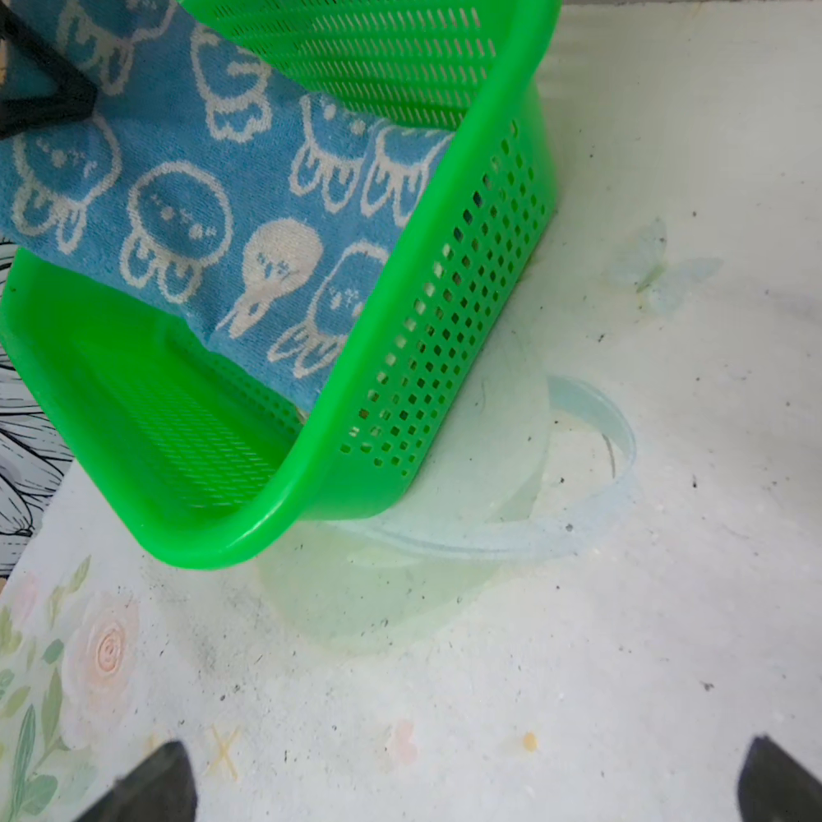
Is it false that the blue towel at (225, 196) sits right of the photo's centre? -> yes
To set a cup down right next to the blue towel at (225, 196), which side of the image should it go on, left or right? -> left
